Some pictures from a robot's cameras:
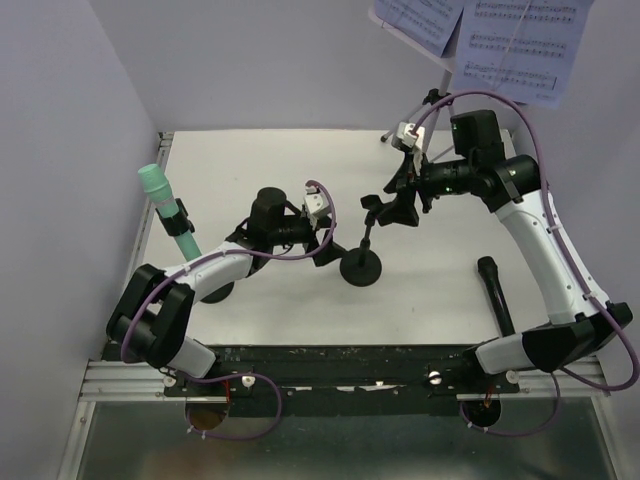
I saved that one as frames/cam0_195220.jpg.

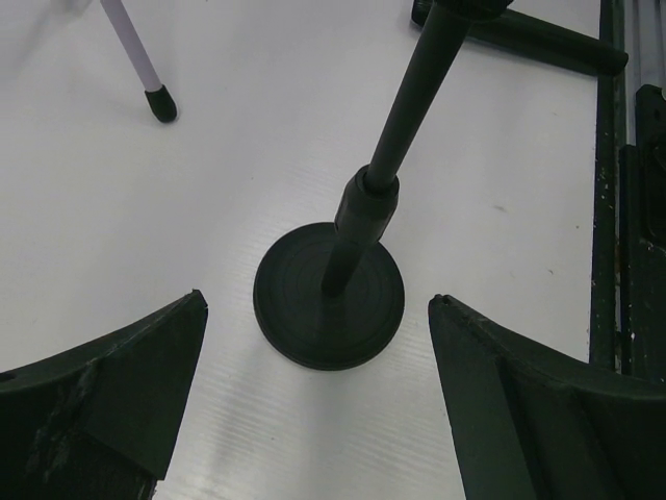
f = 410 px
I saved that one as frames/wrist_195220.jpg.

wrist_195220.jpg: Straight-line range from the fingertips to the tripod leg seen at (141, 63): 270 mm.
